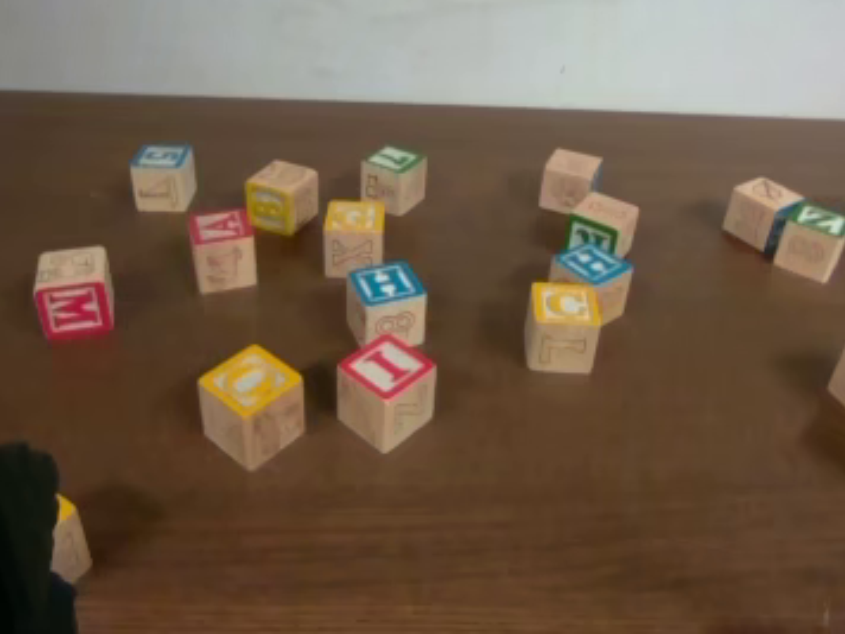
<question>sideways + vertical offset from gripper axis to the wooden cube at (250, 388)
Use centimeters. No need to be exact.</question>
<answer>Left by 7 centimeters, down by 12 centimeters.</answer>
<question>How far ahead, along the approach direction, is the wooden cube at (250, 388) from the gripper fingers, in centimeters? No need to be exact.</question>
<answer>17 centimeters.</answer>
